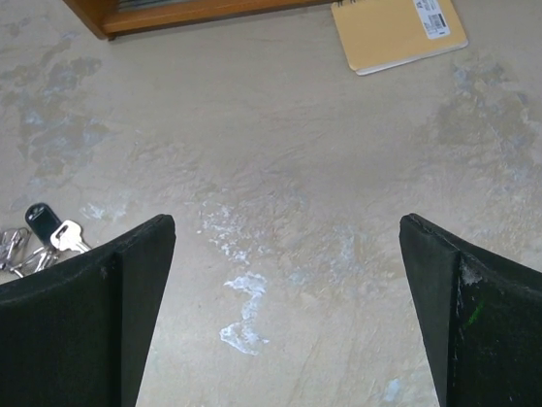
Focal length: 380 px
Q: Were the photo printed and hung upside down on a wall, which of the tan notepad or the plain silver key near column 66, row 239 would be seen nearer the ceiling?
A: the plain silver key
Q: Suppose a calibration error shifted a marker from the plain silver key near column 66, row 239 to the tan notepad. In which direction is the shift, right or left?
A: right
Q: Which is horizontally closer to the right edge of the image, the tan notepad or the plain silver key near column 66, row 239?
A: the tan notepad
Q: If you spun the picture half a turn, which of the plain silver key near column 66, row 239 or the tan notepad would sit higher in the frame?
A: the plain silver key
